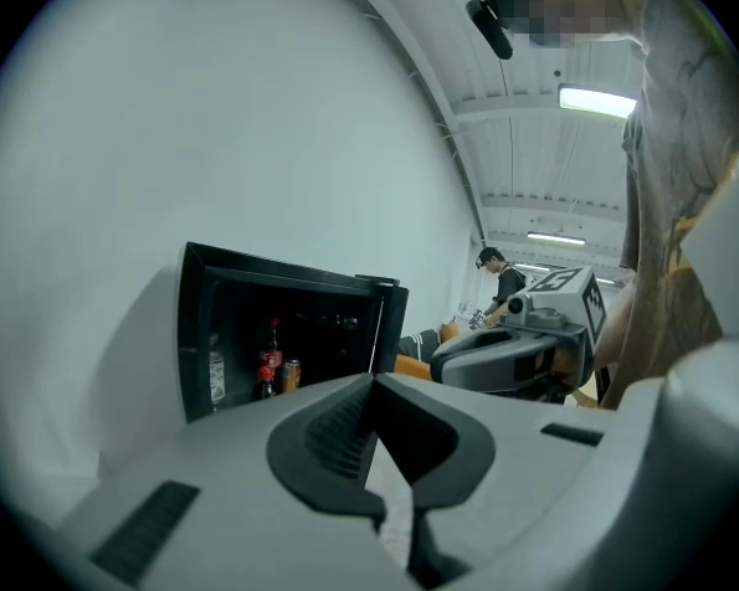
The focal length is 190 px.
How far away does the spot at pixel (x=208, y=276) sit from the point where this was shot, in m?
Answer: 0.158
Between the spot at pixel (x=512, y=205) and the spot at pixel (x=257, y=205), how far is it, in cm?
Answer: 343.9
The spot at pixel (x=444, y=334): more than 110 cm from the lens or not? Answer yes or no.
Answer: Yes
